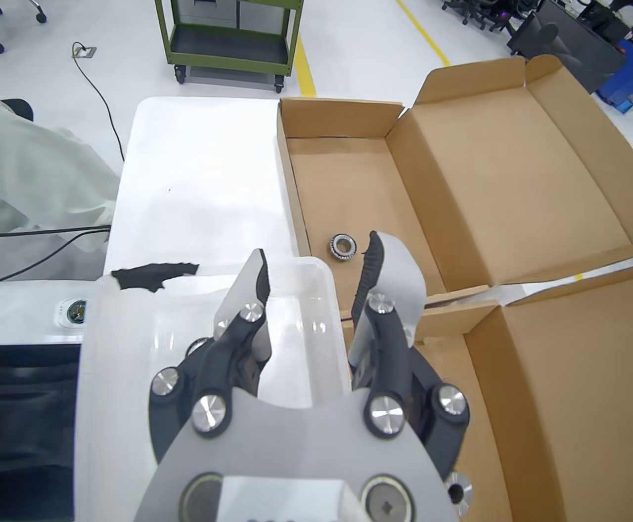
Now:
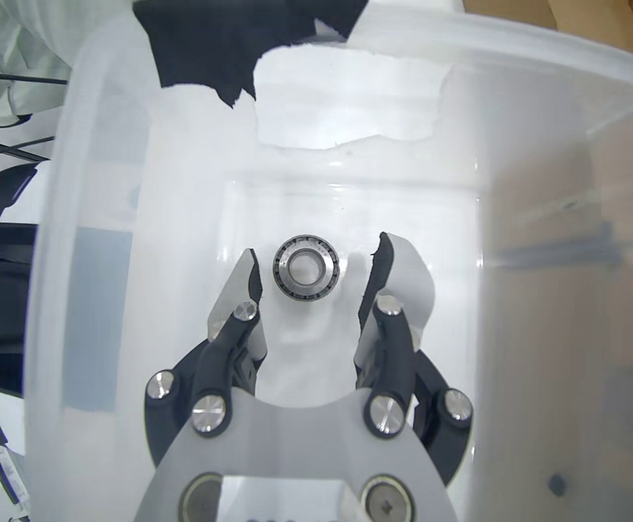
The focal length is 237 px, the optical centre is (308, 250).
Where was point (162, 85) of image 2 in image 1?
[121, 289]
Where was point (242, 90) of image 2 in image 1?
[159, 288]
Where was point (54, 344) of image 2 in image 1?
[85, 407]
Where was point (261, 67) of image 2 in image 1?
[165, 281]
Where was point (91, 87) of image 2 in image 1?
[94, 304]
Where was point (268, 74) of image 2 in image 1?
[168, 282]
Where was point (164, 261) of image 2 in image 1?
[114, 368]
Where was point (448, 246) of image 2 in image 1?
[286, 328]
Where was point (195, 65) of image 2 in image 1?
[136, 284]
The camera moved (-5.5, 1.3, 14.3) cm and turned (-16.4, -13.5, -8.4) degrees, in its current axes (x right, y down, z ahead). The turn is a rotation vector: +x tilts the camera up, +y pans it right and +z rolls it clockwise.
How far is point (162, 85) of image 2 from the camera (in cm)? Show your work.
In image 1: (121, 289)
Lens distortion: too large to triangulate
Depth ≈ 8.2 cm
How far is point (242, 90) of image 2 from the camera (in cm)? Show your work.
In image 1: (159, 288)
Lens distortion: small
With the camera's turn undone = (159, 288) rotated by (16.4, 13.5, 8.4) degrees = (229, 203)
Shift in y = 203 - 90 = 113 px
Pixels from centre = 203 - 250 = -47 px
Depth = (focal length * move down - pixels from centre * move ahead) / shift = (237 * 1.3 - (-47) * 14.3) / 113 = (308.1 - (-672.1)) / 113 = 980.2 / 113 = 8.7 cm
